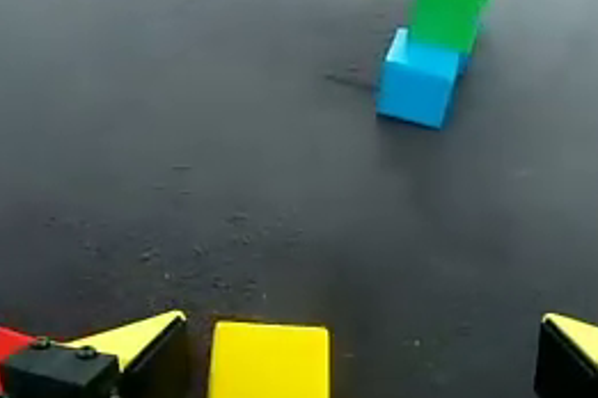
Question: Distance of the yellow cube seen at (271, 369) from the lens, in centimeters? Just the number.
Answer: 11.3

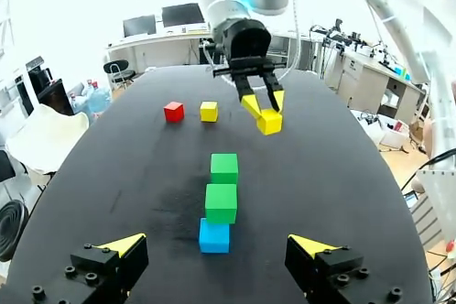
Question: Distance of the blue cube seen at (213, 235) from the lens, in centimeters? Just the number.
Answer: 18.8

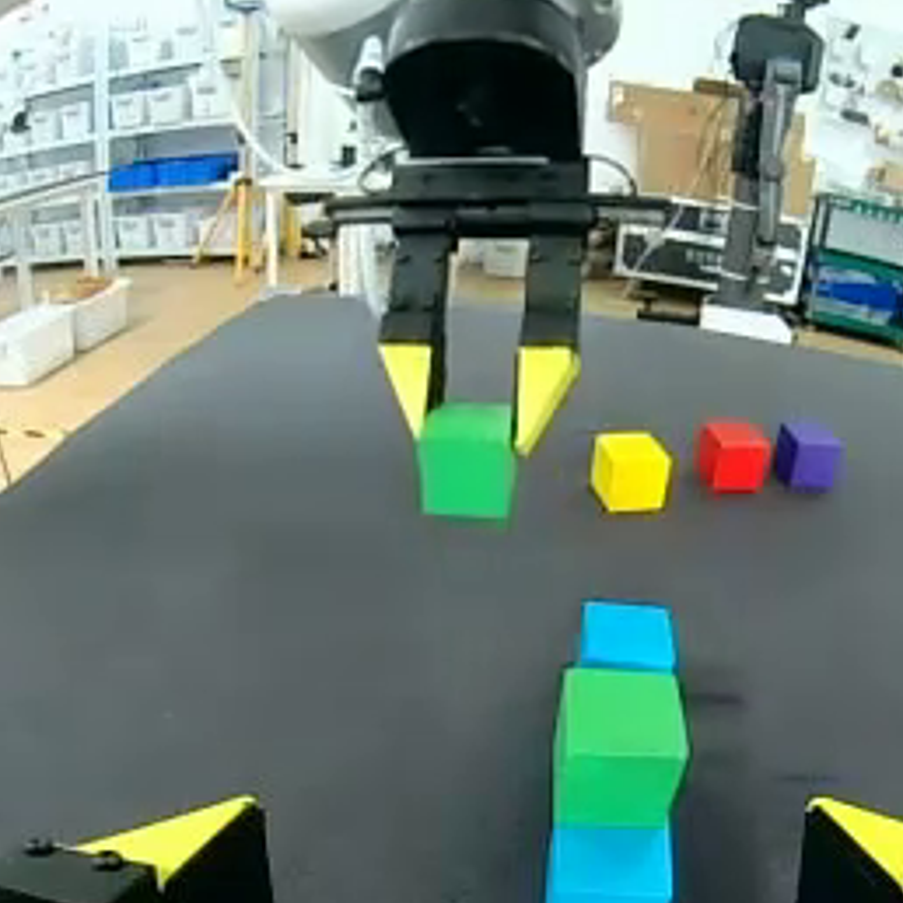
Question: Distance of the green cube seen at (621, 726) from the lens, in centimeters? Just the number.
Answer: 17.5

